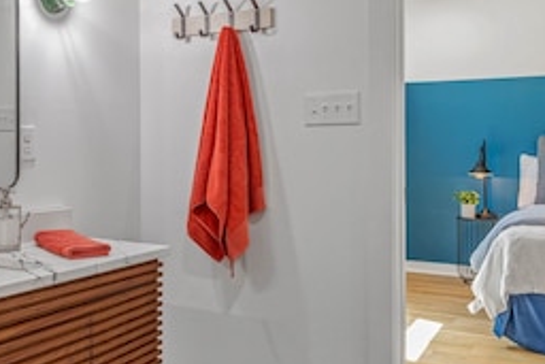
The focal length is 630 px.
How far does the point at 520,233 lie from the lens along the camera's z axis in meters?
3.66

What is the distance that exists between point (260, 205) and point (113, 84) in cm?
81

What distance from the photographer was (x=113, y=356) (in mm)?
1916

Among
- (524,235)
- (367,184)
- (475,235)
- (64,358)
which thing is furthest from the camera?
(475,235)

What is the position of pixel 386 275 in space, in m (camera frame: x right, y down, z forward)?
(0.41, 0.34, 2.29)

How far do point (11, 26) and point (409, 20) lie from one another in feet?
15.1

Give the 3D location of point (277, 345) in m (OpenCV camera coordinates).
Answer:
(0.02, 0.66, 2.52)

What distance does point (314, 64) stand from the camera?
2442mm

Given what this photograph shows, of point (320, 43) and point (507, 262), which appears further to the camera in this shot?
point (507, 262)

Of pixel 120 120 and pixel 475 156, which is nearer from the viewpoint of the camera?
pixel 120 120

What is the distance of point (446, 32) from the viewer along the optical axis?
5.97 meters

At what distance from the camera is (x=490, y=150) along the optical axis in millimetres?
5758

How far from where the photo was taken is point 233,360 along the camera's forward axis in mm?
2606

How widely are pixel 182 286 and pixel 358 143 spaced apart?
0.99 metres

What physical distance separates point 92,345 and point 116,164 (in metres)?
1.01

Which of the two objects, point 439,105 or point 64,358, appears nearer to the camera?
point 64,358

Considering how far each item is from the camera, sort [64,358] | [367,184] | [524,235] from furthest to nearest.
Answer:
[524,235]
[367,184]
[64,358]

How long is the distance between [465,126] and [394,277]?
12.8ft

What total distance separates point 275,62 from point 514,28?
3.92 metres

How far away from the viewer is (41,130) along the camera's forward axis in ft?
7.61

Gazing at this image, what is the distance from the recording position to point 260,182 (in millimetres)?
2522

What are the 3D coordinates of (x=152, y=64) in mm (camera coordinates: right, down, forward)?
(-530, -506, 2769)

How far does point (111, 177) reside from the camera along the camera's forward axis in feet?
8.65
